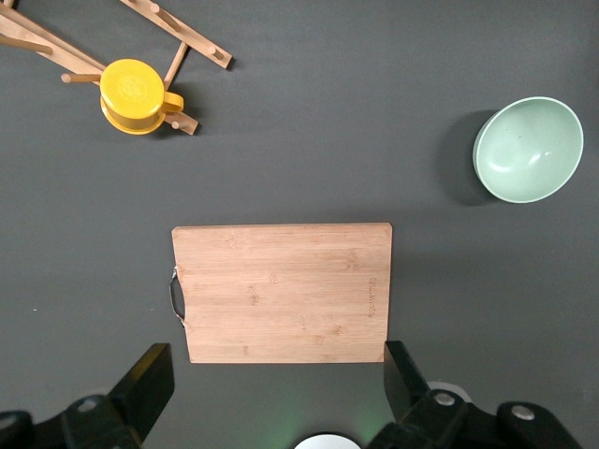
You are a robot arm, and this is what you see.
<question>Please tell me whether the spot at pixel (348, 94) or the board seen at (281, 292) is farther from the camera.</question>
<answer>The board seen at (281, 292) is farther.</answer>
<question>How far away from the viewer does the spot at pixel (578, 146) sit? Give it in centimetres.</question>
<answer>Approximately 46.1 centimetres.</answer>
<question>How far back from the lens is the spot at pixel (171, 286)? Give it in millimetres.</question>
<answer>585 millimetres from the camera.</answer>
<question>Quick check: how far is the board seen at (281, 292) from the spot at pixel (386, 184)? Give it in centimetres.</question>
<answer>Roughly 23.1 centimetres.</answer>
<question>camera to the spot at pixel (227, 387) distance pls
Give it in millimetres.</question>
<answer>That's 640 millimetres.</answer>
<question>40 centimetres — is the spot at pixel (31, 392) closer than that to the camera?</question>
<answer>No.</answer>
